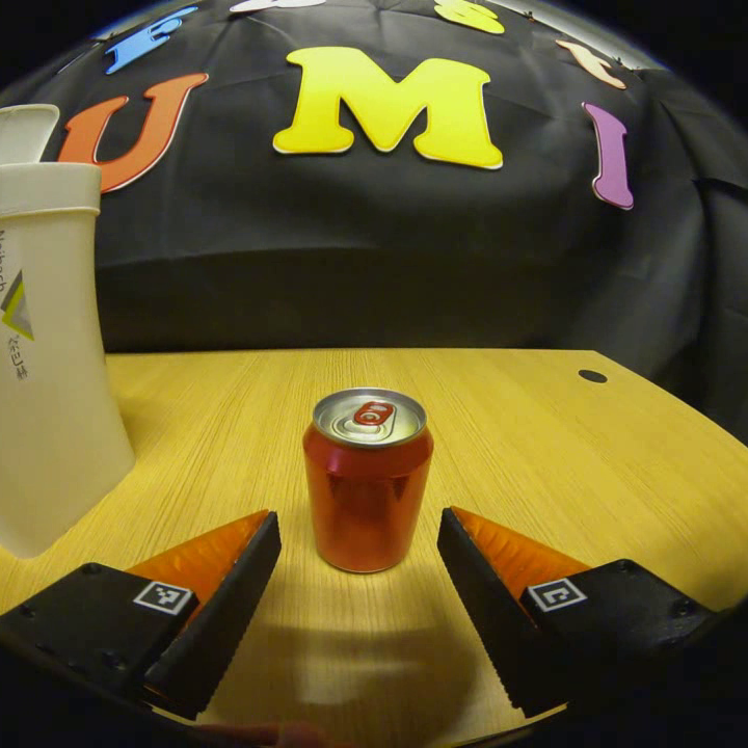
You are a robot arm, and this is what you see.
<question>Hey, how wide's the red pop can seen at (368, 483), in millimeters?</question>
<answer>Looks like 57 mm.</answer>
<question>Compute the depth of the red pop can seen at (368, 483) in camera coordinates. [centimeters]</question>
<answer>13.7 cm from the camera.</answer>
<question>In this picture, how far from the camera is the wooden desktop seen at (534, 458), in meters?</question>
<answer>That's 0.289 m.</answer>
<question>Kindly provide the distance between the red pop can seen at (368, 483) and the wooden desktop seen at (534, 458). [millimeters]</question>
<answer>227 mm or so.</answer>
